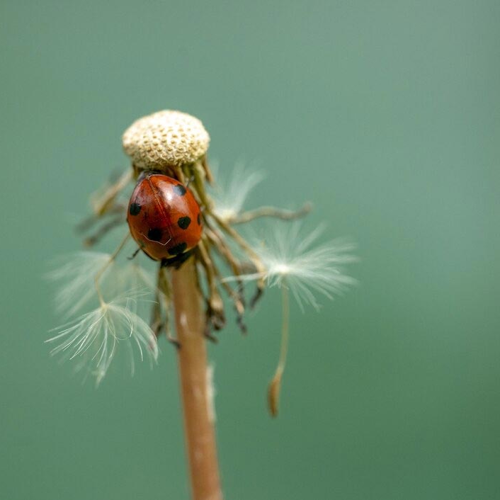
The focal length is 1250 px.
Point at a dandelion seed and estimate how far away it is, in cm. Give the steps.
Position in the image: (300, 279)
Edges: (272, 414), (318, 226)
Apparent span = √((318 − 272)² + (414 − 226)²) = 194 px
Physical span ≈ 1.6 cm
Distance from the camera = focal length × physical span / apparent span = 1250 × 1.6 / 194 = 10.3 cm
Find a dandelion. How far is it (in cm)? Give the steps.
Position in the image: (185, 270)
Edges: (193, 116), (193, 495)
Apparent span = 495 − 116 = 379 px
Physical span ≈ 2.9 cm
Distance from the camera = focal length × physical span / apparent span = 1250 × 2.9 / 379 = 9.6 cm
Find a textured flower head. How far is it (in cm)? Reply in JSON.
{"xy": [166, 140], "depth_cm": 9.1}
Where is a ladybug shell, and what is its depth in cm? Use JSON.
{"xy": [163, 217], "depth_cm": 8.8}
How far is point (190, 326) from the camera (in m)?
0.095
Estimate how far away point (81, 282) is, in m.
0.107
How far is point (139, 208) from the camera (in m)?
0.089
